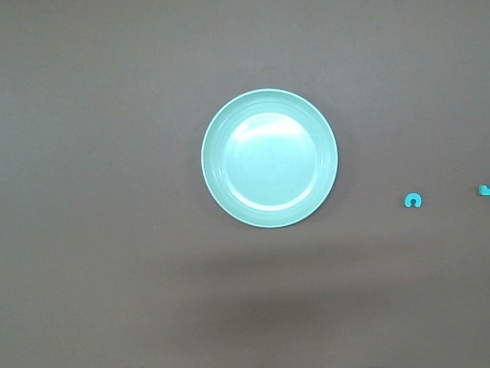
The physical width of the plate at (x=269, y=152) comes out to twenty centimetres.
